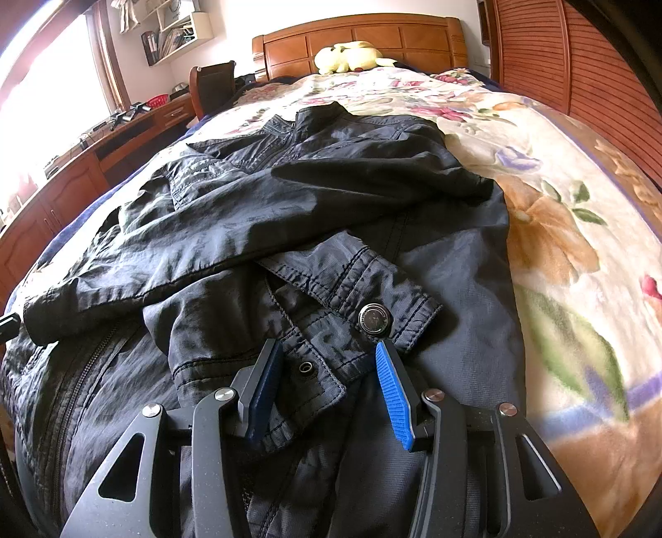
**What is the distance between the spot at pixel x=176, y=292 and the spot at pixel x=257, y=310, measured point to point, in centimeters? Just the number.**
5.3

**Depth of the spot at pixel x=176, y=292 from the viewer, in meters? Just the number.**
0.127

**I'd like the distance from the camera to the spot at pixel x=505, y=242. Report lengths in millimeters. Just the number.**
133

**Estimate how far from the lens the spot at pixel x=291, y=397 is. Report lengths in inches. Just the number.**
3.7

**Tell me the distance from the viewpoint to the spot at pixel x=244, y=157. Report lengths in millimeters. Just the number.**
329

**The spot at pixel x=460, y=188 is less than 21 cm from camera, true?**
Yep.

